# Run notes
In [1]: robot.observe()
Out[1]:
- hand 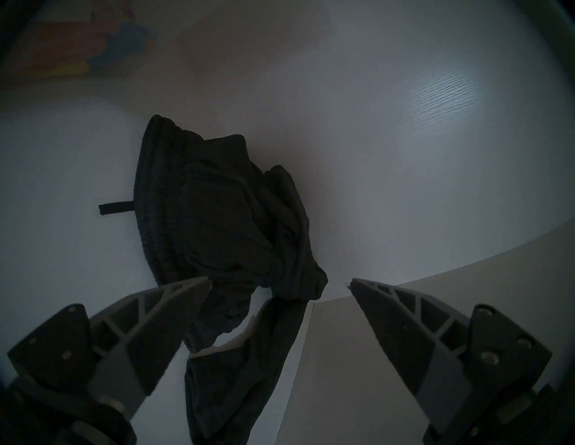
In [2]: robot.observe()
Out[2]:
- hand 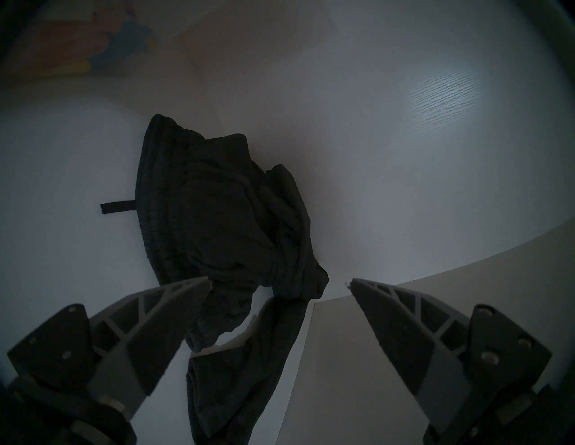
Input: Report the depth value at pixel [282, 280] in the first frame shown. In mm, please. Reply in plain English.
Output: The camera sees pixel [282, 280] in the first frame shown at a depth of 319 millimeters.
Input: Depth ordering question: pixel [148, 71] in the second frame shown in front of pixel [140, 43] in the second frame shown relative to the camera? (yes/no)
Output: No
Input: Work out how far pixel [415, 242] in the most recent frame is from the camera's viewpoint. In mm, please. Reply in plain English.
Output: Pixel [415, 242] in the most recent frame appears at a camera distance of 396 millimeters.
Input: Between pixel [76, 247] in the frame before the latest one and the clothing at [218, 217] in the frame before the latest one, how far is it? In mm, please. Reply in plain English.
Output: The clothing at [218, 217] in the frame before the latest one and pixel [76, 247] in the frame before the latest one sit about 123 millimeters from each other.
